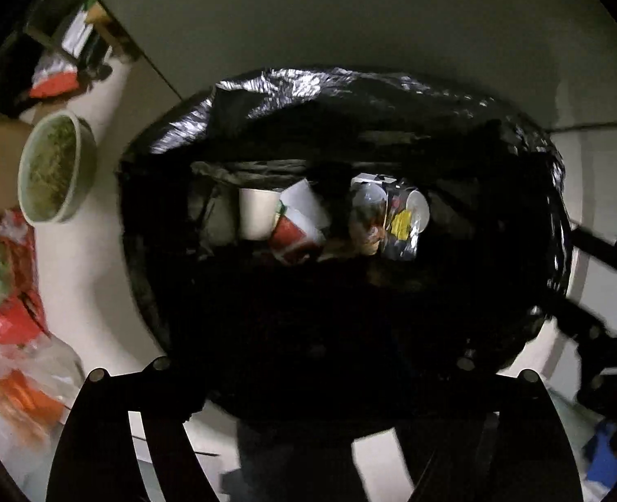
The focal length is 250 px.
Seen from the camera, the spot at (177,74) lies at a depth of 7 in.
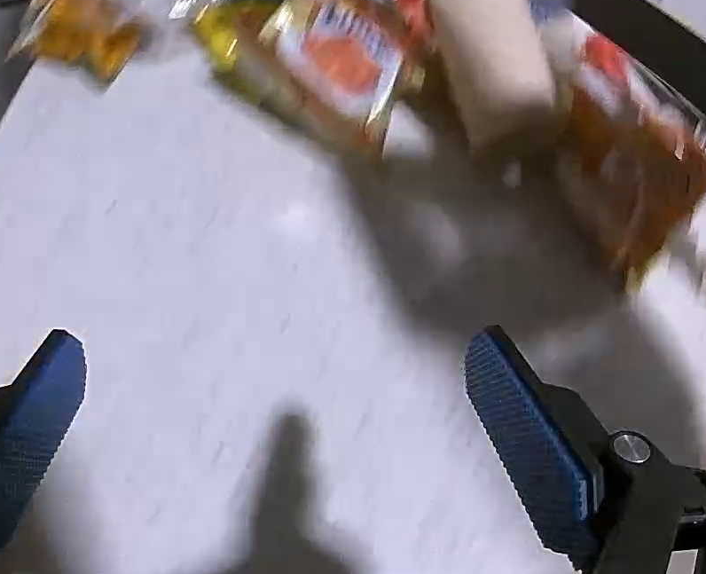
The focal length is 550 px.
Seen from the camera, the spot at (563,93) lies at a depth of 10 in.
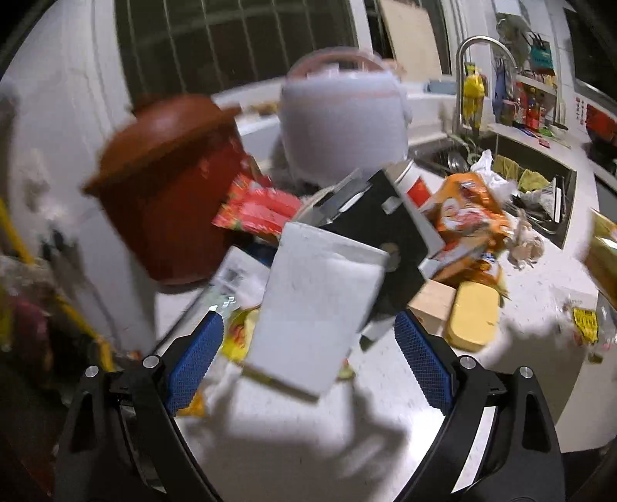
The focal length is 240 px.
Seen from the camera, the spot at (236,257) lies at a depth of 8 in.
